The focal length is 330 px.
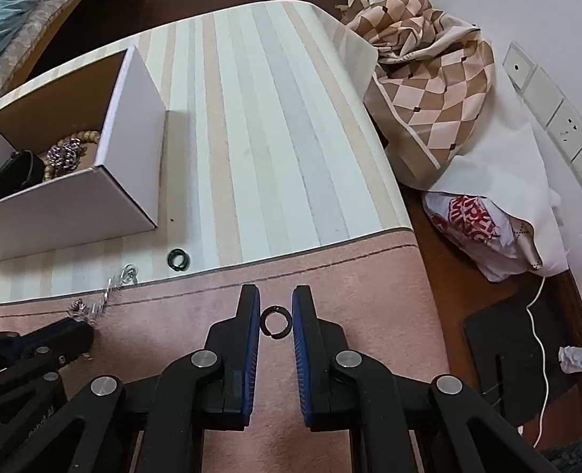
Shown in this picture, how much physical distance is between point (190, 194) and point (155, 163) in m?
0.037

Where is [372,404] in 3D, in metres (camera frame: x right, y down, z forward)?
(0.019, 0.039, 0.067)

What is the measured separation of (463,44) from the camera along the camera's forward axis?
510mm

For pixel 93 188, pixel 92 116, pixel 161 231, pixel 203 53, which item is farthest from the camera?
pixel 203 53

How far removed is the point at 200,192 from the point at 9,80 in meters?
0.701

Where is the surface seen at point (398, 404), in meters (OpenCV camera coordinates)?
(0.025, 0.039, 0.066)

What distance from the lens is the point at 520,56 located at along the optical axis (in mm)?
471

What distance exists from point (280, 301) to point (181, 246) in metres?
0.071

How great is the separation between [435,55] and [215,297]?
650 millimetres

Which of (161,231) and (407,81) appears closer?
(161,231)

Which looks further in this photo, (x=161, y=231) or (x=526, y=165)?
(x=526, y=165)

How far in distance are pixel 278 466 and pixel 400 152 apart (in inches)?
22.35

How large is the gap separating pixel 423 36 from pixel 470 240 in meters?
0.439

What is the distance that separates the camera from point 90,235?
0.195 m

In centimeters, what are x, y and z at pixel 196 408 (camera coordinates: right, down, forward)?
(-2.1, 4.1, 6.7)

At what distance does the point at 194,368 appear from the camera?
0.077 m

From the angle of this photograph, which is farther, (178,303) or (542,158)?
(542,158)

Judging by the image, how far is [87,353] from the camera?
170 millimetres

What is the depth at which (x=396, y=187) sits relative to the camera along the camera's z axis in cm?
20.6

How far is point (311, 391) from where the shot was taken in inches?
2.98

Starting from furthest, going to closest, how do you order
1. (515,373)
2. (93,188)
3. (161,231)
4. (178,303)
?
1. (515,373)
2. (161,231)
3. (178,303)
4. (93,188)

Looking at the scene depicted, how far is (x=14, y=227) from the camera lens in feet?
0.549

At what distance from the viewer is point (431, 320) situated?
0.166m
